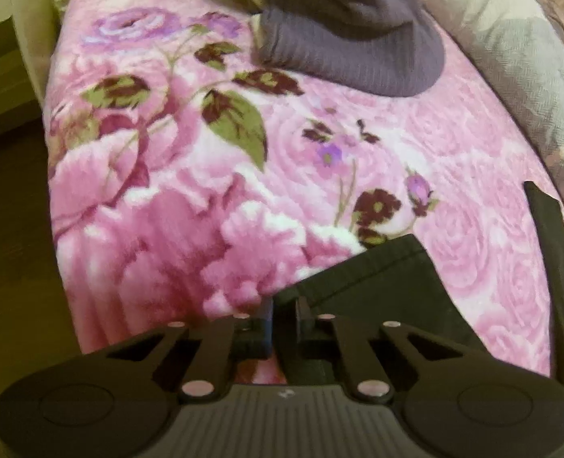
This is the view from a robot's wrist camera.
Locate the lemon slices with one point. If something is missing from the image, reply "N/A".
N/A
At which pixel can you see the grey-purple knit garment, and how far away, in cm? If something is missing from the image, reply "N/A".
(353,33), 27.9 cm
